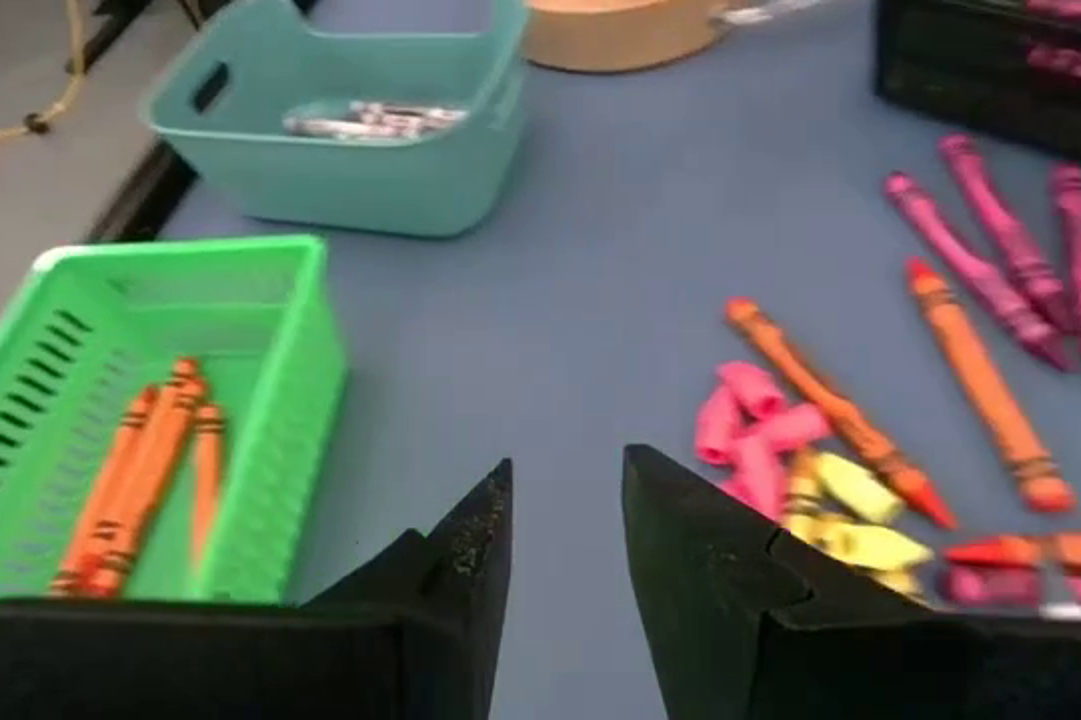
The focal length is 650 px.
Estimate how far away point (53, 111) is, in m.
2.067
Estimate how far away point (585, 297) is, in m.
0.246
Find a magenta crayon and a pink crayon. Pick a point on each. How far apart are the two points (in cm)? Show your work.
Magenta crayon: pixel (1027, 327), depth ≈ 19.9 cm
Pink crayon: pixel (1031, 271), depth ≈ 20.9 cm
Offset in the image plane ≈ 2.1 cm
Depth offset = 20.9 - 19.9 = 1.0 cm
Straight-line distance = √(offset in the image plane² + depth offset²) = √(2.1² + 1.0²) = 2.3 cm
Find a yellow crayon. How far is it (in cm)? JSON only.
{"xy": [849, 481], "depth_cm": 18.4}
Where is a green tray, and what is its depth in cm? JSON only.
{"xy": [119, 309], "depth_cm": 24.8}
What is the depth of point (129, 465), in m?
0.234
